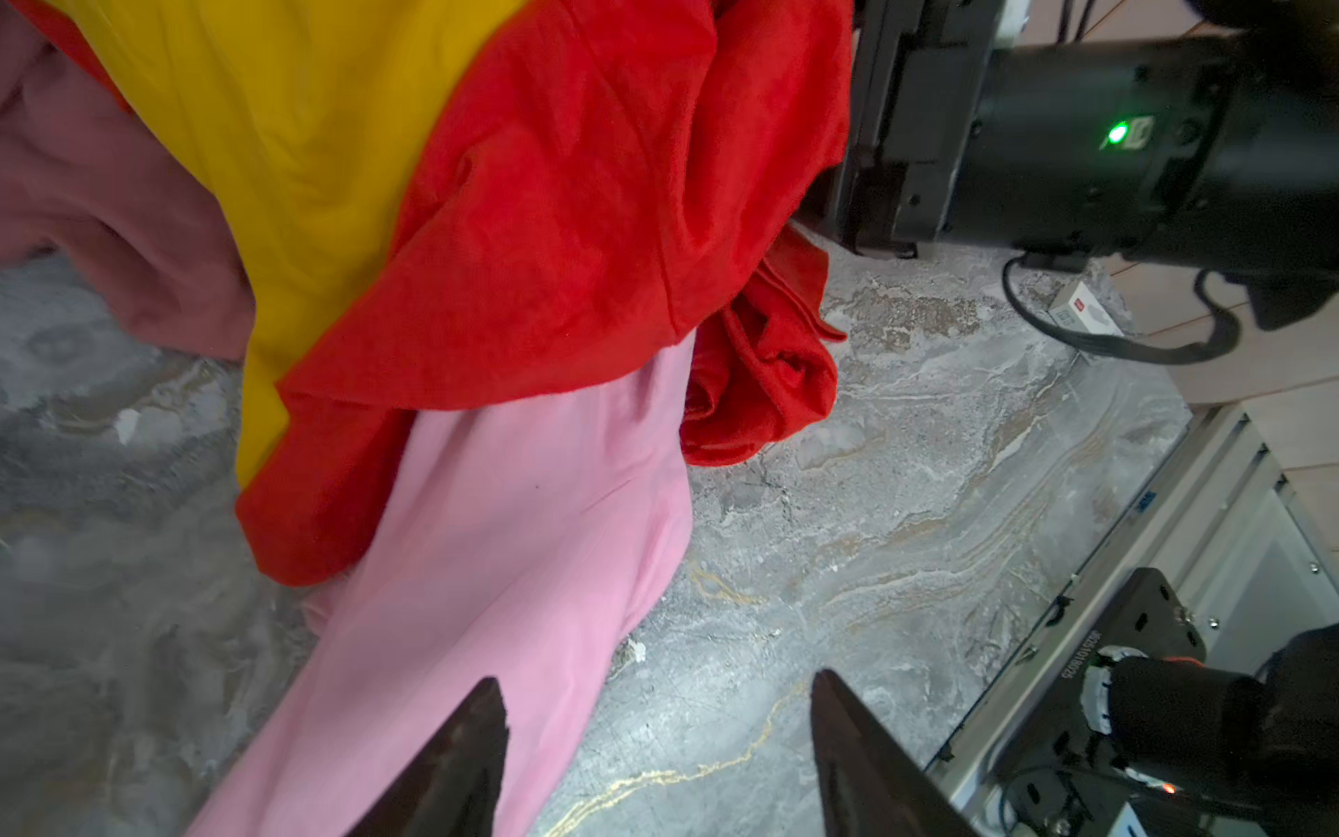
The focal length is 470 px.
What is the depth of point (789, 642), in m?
0.246
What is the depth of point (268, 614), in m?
0.185
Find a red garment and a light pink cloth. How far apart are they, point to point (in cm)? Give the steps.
Red garment: pixel (639, 129), depth ~ 12.4 cm
Light pink cloth: pixel (527, 547), depth ~ 16.8 cm
Difference across the image ~ 12.2 cm
Depth difference = 16.8 - 12.4 = 4.4 cm
Straight-line distance = sqrt(difference across the image**2 + depth difference**2) = sqrt(12.2**2 + 4.4**2) = 13.0 cm
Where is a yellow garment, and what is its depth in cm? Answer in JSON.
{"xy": [290, 97], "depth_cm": 13.8}
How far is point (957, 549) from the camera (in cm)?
29.3
